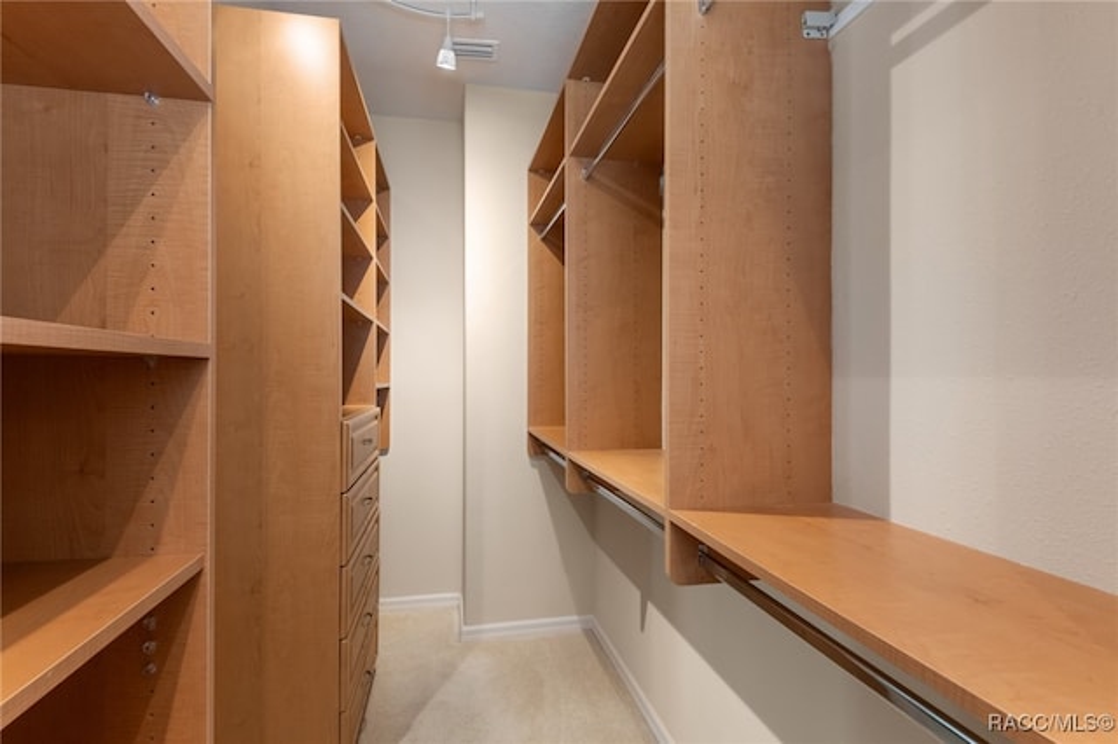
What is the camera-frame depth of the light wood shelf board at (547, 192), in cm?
258.7
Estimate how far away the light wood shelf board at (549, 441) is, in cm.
248.4
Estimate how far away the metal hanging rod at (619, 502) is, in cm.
145.4
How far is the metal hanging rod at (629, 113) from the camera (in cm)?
160.0
